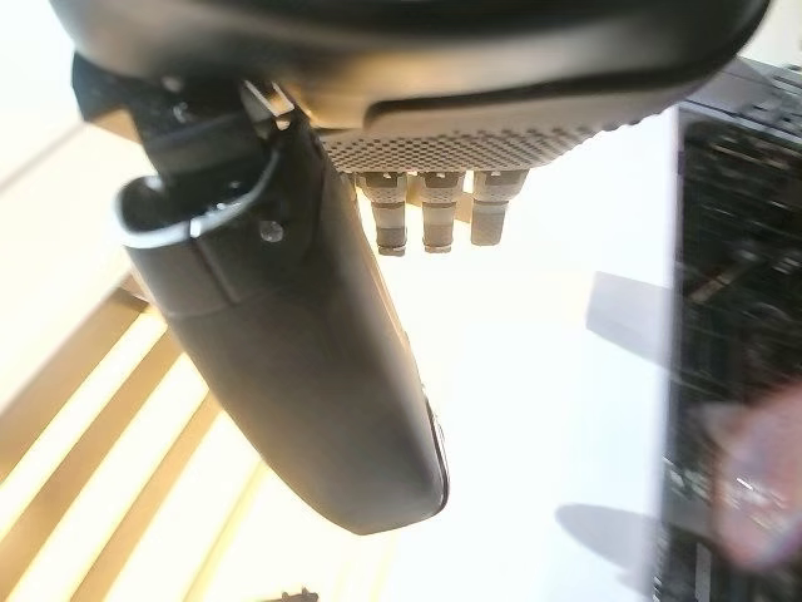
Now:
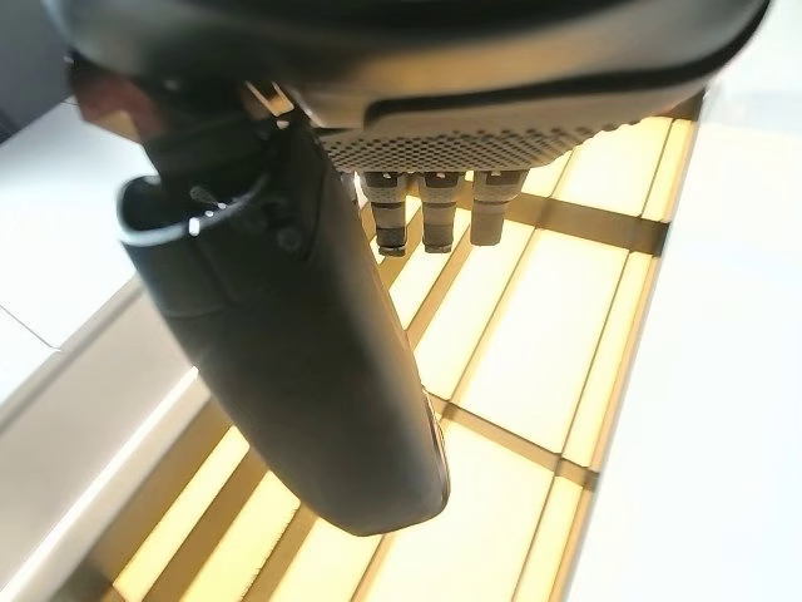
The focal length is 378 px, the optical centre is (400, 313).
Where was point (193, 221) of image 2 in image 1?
on the gripper
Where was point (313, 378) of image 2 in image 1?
on the gripper
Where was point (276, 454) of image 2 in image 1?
on the gripper
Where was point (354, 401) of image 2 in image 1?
on the gripper
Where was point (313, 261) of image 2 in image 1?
on the gripper
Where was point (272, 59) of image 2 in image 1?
on the gripper
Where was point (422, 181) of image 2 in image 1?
on the gripper
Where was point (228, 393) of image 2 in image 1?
on the gripper
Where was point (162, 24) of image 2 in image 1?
on the gripper
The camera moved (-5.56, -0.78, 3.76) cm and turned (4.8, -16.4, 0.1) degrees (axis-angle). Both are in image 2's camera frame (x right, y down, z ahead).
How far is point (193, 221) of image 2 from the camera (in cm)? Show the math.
Match in image 1: it moves with the camera, so can't triangulate
Depth ≈ 5.0 cm
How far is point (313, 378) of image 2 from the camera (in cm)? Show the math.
Match in image 1: it moves with the camera, so can't triangulate
Depth ≈ 6.4 cm
